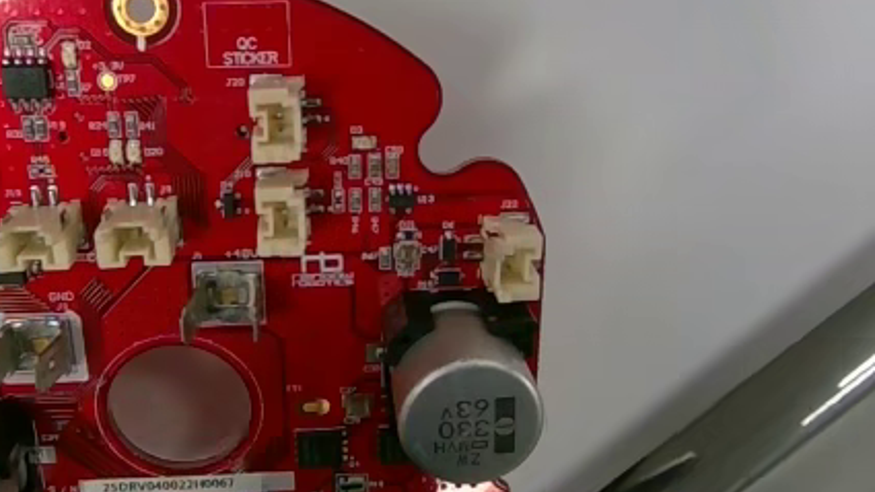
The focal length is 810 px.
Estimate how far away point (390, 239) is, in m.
0.104
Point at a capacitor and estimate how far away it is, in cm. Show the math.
Pixel: (462, 400)
Opposite edges: (409, 347), (519, 462)
Size in pixels = sqrt((519 - 409)^2 + (462 - 347)^2) = 159 px
True size: about 1.9 cm
Depth = focal length * true size / size in pixels = 810 * 1.9 / 159 = 9.7 cm
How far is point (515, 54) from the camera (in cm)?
12.0
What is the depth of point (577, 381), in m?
0.135
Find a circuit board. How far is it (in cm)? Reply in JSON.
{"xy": [190, 250], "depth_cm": 10.1}
